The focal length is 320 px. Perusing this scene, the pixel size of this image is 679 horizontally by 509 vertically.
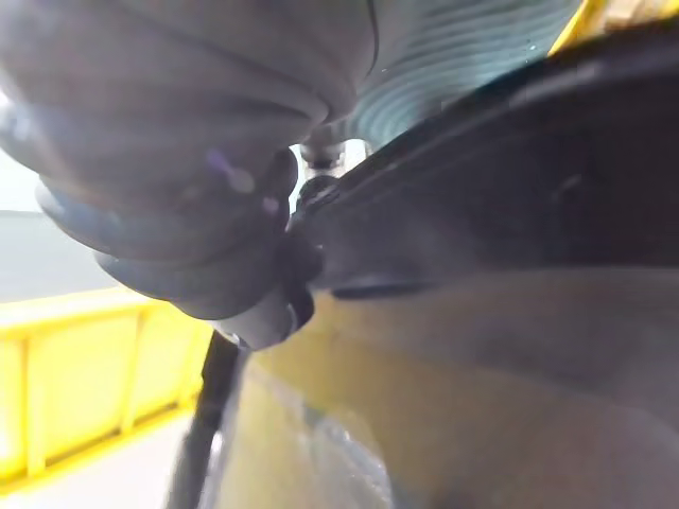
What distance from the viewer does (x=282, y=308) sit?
113 millimetres

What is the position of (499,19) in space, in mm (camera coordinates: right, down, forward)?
(50, -74, 95)

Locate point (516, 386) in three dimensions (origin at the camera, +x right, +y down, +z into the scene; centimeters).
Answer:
(6.8, 4.4, 11.8)

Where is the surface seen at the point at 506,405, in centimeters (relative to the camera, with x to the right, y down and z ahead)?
(6.4, 5.0, 11.6)

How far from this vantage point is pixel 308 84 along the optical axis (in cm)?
7.1

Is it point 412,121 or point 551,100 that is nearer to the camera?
point 551,100

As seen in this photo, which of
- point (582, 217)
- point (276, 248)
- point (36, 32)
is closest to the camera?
point (36, 32)

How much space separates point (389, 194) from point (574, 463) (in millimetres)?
99

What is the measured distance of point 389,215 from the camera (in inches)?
3.77

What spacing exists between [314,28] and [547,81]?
0.05 m

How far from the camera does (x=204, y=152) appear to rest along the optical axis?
68mm

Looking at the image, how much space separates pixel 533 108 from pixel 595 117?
0.45 inches

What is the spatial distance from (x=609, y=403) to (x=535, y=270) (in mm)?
53

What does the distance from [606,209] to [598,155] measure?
12 millimetres

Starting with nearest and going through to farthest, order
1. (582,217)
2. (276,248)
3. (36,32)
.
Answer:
(36,32)
(582,217)
(276,248)

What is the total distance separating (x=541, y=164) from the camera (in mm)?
74

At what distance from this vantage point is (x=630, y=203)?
0.07m

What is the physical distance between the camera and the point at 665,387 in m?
0.09

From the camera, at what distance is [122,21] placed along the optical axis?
0.162ft

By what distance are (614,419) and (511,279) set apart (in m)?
0.06

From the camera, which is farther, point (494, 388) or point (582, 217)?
point (494, 388)

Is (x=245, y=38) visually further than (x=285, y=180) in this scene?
No

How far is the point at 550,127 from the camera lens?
2.69 inches
